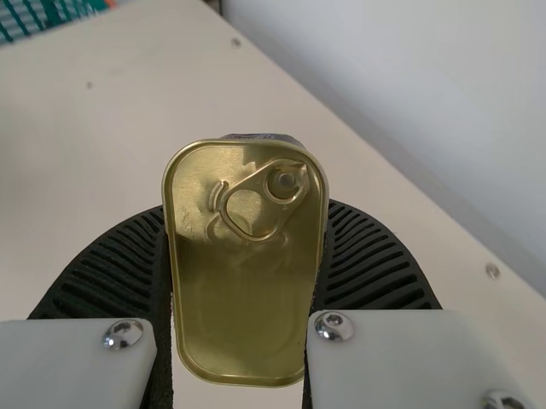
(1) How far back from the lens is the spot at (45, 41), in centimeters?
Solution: 46.1 centimeters
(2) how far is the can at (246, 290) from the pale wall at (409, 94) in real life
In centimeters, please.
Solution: 36.6 centimeters
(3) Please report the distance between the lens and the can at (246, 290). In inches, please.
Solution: 4.2 inches
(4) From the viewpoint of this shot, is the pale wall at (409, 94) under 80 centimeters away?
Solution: yes
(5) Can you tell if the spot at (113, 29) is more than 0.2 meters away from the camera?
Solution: yes
